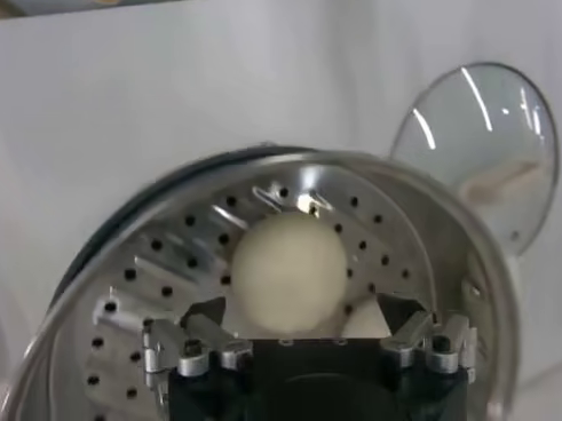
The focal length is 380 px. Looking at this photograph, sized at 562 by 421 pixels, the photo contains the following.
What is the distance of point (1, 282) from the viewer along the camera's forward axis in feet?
1.09

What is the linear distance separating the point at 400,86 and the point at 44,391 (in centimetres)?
43.2

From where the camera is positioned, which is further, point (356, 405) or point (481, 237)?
point (481, 237)

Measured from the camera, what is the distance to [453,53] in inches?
18.01

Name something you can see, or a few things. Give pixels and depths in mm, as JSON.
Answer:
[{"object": "tray", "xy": [164, 269], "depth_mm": 234}, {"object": "baozi", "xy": [290, 269], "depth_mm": 222}]

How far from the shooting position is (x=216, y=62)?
0.37 m

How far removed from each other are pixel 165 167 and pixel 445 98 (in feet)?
1.13

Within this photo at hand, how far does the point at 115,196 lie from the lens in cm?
35.2

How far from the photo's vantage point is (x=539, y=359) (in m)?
0.60

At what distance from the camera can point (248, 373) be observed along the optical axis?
14.5cm

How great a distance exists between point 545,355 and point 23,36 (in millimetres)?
800

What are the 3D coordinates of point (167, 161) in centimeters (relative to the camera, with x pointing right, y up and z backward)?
(-10.8, 4.6, -36.3)

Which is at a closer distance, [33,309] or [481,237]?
[481,237]

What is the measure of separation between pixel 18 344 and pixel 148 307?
19.6 centimetres

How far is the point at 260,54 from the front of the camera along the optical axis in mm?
380

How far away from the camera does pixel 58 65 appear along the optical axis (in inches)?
12.71

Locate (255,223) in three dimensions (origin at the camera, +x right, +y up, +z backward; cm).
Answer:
(-1.6, -0.9, -24.6)
